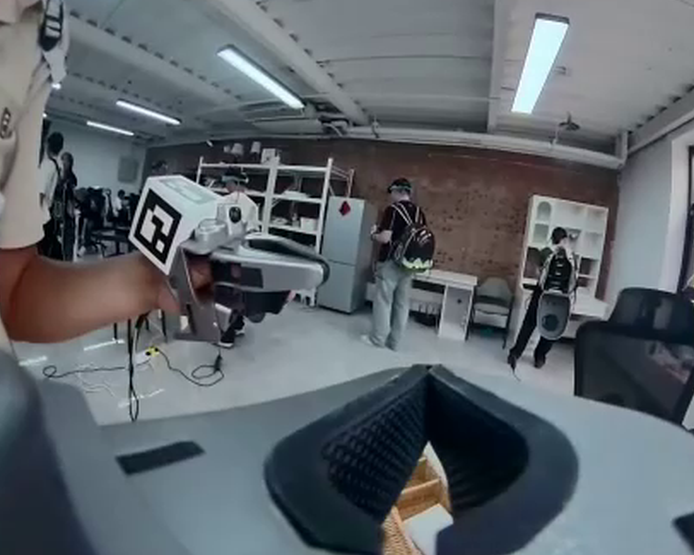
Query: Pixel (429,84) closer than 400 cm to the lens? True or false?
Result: true
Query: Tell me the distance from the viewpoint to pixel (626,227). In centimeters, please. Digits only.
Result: 187.7
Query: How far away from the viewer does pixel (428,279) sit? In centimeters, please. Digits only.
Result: 300.4
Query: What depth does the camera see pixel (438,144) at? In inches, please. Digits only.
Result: 119.8
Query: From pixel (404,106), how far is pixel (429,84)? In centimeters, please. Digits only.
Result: 74.7
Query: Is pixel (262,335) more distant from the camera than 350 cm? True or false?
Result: false
